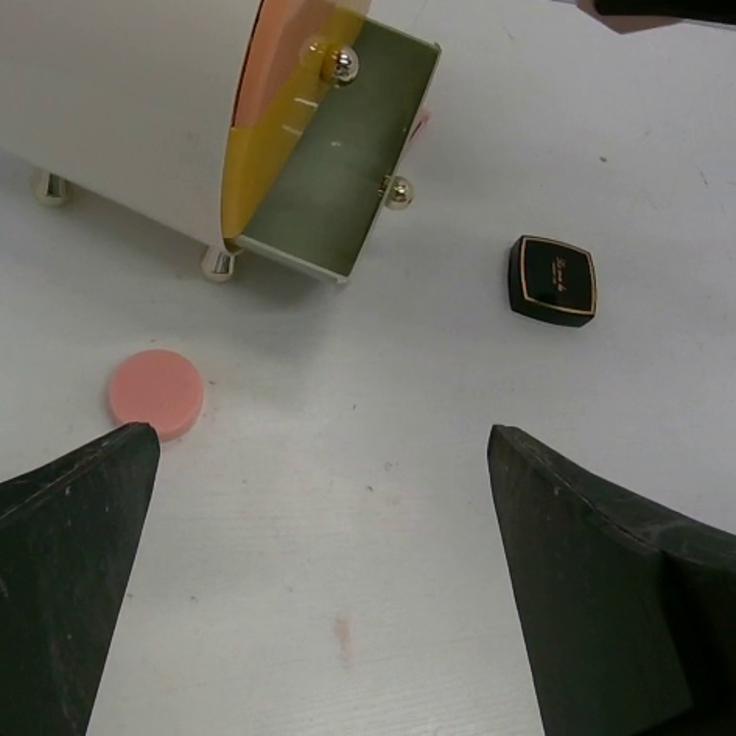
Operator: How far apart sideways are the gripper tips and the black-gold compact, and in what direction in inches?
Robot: 6.5 to the right
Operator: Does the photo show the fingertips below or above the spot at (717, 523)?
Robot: above
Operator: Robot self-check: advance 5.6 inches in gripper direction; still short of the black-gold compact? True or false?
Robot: true
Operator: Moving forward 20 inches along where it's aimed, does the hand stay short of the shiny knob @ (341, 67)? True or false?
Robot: false
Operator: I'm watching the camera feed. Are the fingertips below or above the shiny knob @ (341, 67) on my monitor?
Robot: below
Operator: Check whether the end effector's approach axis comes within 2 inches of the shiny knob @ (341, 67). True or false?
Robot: true
